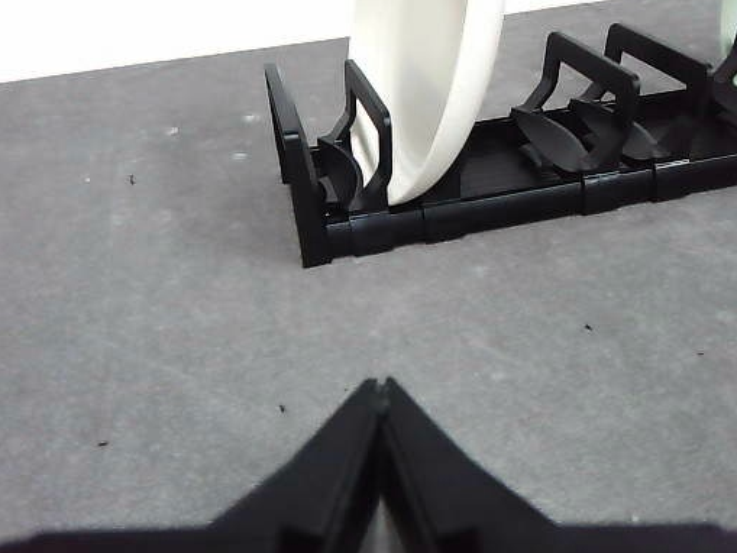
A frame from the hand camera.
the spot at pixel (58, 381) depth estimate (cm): 30
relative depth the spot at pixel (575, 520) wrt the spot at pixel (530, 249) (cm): -13
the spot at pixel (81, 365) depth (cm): 31
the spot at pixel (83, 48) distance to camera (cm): 65
